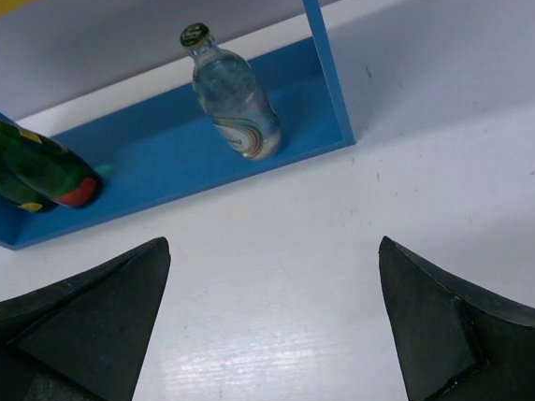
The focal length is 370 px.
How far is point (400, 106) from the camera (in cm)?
43.4
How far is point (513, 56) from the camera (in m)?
0.416
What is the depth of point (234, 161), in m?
0.464
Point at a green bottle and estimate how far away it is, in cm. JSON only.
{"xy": [46, 166], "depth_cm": 44.2}
